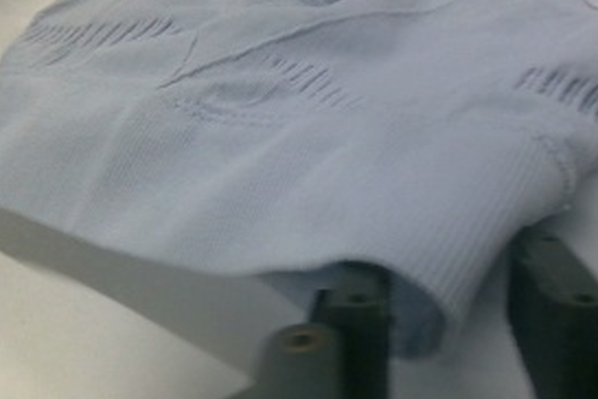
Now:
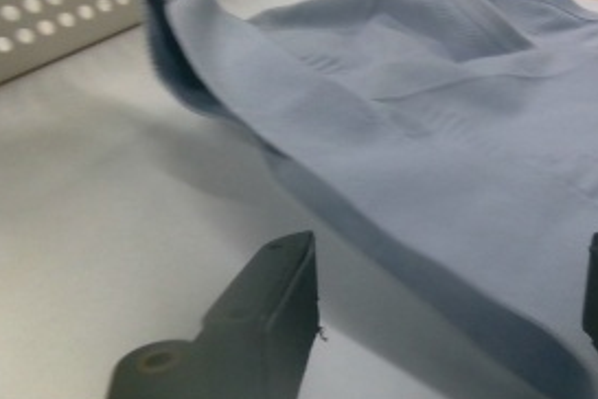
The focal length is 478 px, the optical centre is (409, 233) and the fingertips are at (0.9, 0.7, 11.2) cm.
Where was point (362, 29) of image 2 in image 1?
out of view
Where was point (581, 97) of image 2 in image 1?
[463, 30]
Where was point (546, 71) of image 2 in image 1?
[426, 5]
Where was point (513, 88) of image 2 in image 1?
[385, 28]
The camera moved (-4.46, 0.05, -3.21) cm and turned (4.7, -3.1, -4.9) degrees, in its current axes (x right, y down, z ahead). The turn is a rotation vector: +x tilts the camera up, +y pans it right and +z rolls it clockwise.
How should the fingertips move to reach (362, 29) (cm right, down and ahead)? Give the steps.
In image 1: out of view, so can't triangulate
Estimated depth ≈ 29.9 cm
Right of the camera = (x − centre x) × depth / focal length = (362 − 409) × 29.9 / 478 = -2.9 cm
Down from the camera = (y − centre y) × depth / focal length = (29 − 233) × 29.9 / 478 = -12.8 cm
From the fingertips = (right, down, depth) − fingertips = (-2.9, -12.8, 29.9) − (0.9, 0.7, 11.2) = (-3.8, -13.5, 18.7) cm
Between the fingers? no
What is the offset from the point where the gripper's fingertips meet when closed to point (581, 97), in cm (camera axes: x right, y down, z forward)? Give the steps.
In image 1: (463, 30)
Lens distortion: small
With the camera's turn undone = (463, 30) rotated by (-4.7, 3.1, 4.9) degrees = (503, 80)
Disparity in x = 503 − 581 = -78 px
Pixels from centre = 503 − 409 = 94 px
Depth = (focal length × move right − pixels from centre × move ahead) / disparity = (478 × (-4.46) − 94 × (-3.21)) / (-78) = (-2131.88 − (-301.74)) / (-78) = -1830.14 / (-78) = 23.5 cm
Right of the camera = (x − centre x) × depth / focal length = (581 − 409) × 23.5 / 478 = 8.5 cm
Down from the camera = (y − centre y) × depth / focal length = (97 − 233) × 23.5 / 478 = -6.7 cm
From the fingertips = (right, down, depth) − fingertips = (8.5, -6.7, 23.5) − (0.9, 0.7, 11.2) = (7.6, -7.4, 12.3) cm
Between the fingers? no
